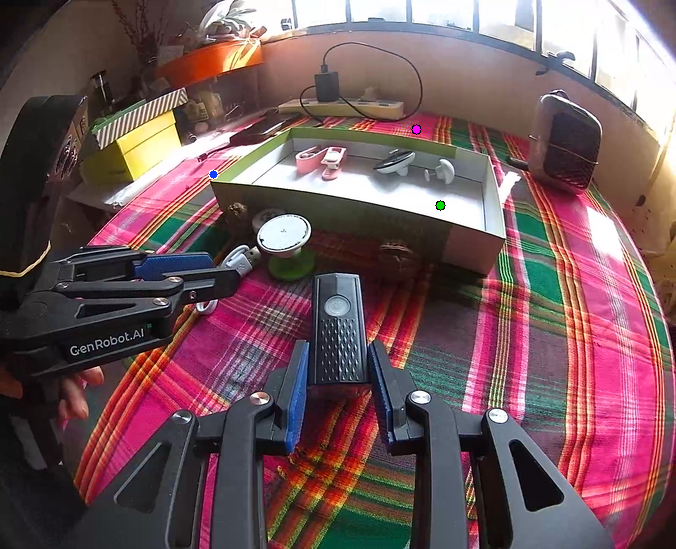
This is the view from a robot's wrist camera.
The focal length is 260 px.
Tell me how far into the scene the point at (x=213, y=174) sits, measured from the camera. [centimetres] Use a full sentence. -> From where the picture was taken, the point at (x=213, y=174) is about 29.9 centimetres away.
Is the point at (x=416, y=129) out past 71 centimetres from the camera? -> No.
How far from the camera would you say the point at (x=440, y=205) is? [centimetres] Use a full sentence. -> Looking through the camera, the point at (x=440, y=205) is about 21.4 centimetres away.
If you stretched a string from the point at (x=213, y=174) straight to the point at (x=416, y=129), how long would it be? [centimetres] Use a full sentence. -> Measured in 3D, the distance from the point at (x=213, y=174) to the point at (x=416, y=129) is 32.7 centimetres.
